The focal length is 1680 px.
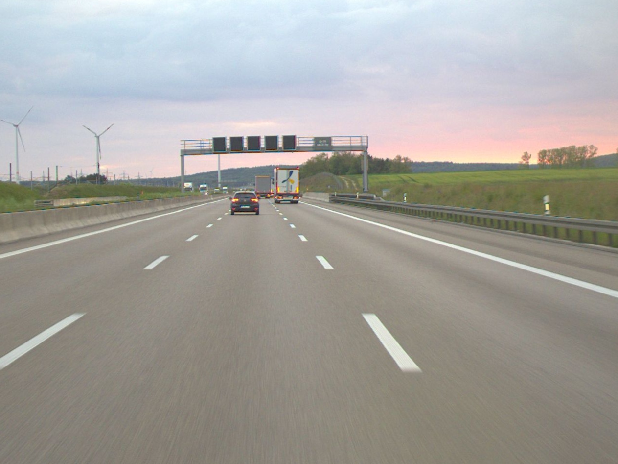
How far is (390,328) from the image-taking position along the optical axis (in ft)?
58.5

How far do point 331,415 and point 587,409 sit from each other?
6.03 ft

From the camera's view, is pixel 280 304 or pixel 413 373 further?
pixel 280 304

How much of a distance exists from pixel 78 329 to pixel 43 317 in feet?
5.45

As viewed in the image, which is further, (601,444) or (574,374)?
(574,374)

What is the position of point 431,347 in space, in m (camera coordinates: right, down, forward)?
(1.15, 1.07, 15.81)

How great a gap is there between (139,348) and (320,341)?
1.87 metres

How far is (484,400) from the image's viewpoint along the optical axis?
11972 millimetres

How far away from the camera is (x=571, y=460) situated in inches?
370

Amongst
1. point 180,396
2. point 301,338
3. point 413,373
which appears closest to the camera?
point 180,396

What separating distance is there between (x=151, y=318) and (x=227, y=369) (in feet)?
17.4

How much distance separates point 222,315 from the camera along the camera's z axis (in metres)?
19.4

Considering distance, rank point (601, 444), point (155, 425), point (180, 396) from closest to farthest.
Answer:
point (601, 444) → point (155, 425) → point (180, 396)

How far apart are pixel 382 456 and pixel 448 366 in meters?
4.76

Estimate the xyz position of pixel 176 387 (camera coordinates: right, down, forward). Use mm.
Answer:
(-997, 1162, 12626)

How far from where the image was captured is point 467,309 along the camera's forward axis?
67.6 ft

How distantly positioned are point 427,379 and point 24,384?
3.13 m

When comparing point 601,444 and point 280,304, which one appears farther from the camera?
point 280,304

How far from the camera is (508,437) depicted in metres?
10.2

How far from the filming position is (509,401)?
1193cm

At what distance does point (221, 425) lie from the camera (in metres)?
10.7

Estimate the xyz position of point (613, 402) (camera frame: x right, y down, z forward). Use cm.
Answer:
(218, 121, 1207)

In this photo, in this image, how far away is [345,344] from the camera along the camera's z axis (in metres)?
16.1
